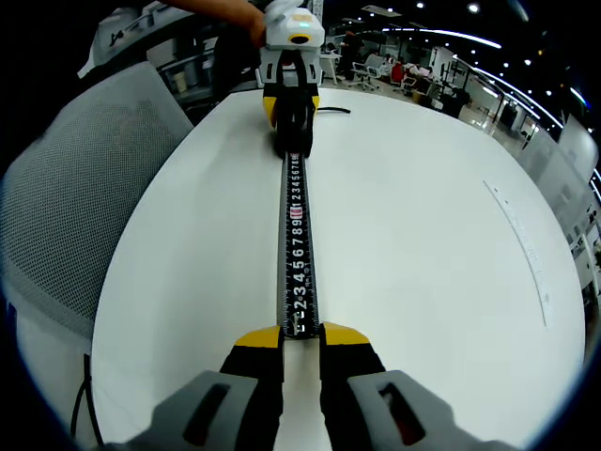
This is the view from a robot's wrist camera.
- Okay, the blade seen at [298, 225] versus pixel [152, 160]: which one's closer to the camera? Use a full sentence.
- From the camera's viewpoint, the closer of the blade seen at [298, 225] and pixel [152, 160] is the blade seen at [298, 225].
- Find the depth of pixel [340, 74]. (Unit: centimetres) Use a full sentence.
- Pixel [340, 74] has a depth from the camera of 349.1 centimetres.
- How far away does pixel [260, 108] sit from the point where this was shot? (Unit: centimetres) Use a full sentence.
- From the viewpoint of this photo, pixel [260, 108] is 37.2 centimetres away.
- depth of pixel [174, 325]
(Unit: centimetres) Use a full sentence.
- The distance from the camera to pixel [174, 325] is 12.1 centimetres.
